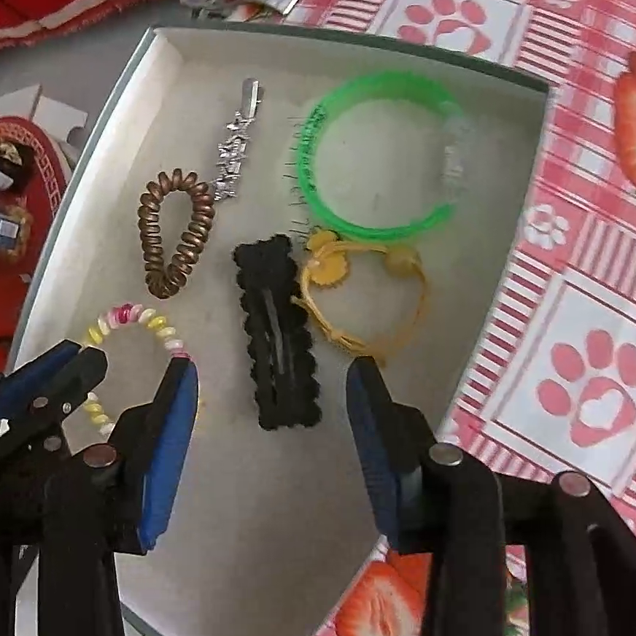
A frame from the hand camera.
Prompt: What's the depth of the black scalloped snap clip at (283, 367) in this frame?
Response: Approx. 17.8 cm

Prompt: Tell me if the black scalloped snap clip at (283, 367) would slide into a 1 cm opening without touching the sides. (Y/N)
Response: N

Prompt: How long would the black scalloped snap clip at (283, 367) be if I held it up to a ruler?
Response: Approx. 7.8 cm

